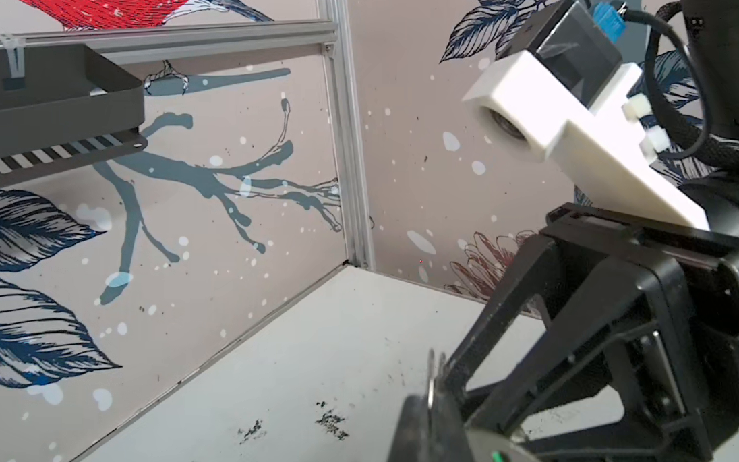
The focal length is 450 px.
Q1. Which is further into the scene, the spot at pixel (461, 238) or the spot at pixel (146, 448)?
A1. The spot at pixel (461, 238)

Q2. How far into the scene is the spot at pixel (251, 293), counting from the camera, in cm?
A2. 78.8 centimeters

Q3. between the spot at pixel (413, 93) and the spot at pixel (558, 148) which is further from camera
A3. The spot at pixel (413, 93)

